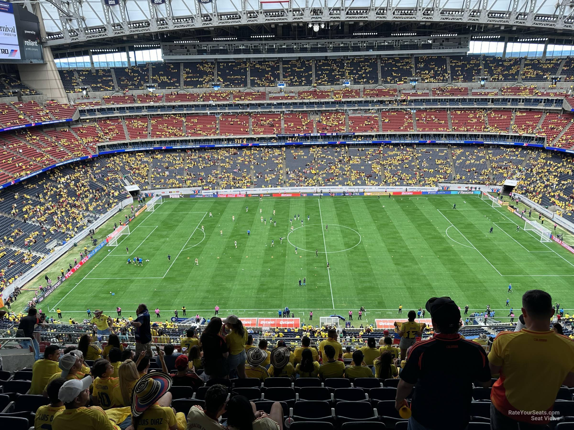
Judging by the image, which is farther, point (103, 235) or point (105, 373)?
point (103, 235)

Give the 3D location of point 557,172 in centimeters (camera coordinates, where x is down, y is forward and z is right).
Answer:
(-692, 6191, 4367)

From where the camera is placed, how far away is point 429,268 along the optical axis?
41.5 meters

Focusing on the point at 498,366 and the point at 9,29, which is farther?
the point at 9,29

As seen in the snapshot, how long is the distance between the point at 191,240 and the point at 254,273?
42.7ft

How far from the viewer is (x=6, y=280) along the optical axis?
126ft

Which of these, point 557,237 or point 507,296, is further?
point 557,237

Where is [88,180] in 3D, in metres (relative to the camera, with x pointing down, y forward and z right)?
(-5.80, 64.00, -33.11)

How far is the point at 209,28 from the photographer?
75.5 meters

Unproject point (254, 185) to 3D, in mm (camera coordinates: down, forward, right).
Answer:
(-5460, 71562, -6040)

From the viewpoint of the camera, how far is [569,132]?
2574 inches

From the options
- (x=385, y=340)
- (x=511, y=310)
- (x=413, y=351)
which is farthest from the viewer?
(x=511, y=310)

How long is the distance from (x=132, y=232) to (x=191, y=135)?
104ft

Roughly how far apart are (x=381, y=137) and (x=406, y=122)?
608 centimetres

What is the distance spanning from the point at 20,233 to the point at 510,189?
72519 millimetres

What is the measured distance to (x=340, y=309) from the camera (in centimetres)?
3472

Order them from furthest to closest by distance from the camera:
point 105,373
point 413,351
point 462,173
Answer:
1. point 462,173
2. point 105,373
3. point 413,351

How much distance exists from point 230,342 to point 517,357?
20.2 ft

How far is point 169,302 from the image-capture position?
36.4m

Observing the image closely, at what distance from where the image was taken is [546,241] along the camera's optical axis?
1860 inches

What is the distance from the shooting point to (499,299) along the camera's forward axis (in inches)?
1404

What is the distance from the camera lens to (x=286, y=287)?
38594 millimetres

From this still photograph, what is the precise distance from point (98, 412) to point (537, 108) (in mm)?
87954
